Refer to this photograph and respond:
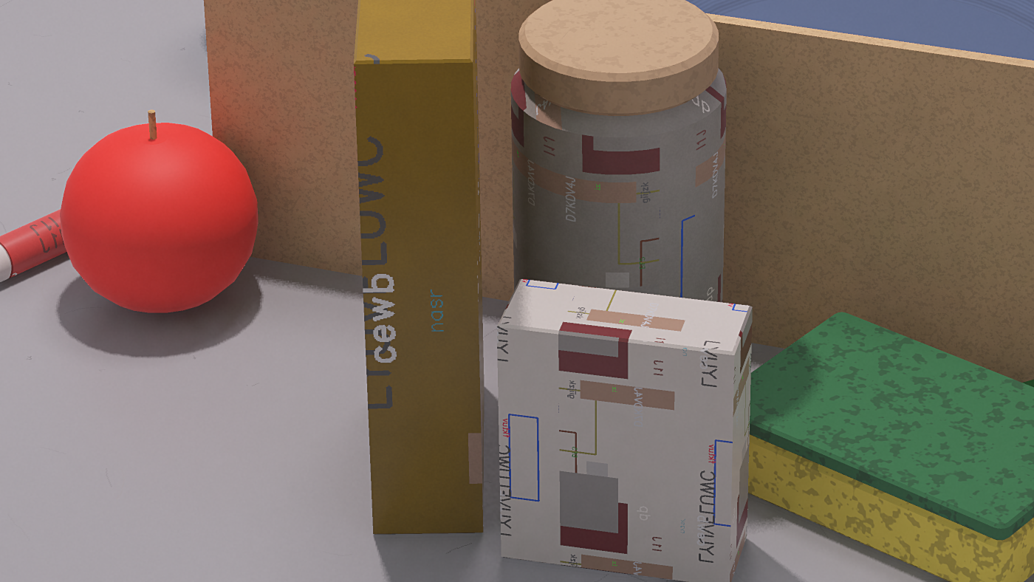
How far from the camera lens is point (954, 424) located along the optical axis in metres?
1.127

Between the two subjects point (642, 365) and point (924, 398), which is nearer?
point (642, 365)

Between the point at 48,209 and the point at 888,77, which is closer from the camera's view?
the point at 888,77

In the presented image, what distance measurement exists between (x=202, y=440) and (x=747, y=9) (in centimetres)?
35.4

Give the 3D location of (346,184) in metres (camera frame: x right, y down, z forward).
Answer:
(-0.059, -0.037, 1.249)

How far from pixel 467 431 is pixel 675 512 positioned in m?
0.070

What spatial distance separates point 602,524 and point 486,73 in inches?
7.18

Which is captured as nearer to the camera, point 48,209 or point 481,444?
point 481,444

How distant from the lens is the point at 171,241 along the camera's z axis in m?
1.210

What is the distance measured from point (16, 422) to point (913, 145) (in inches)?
12.15

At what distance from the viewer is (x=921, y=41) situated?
4.593ft

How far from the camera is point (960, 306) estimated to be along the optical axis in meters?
1.190

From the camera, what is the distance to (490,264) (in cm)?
124.6

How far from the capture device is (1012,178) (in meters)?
1.160

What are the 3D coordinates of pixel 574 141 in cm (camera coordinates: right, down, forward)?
(1.8, -4.6, 111.5)

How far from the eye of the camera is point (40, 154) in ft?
4.416

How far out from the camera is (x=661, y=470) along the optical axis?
108.7 centimetres
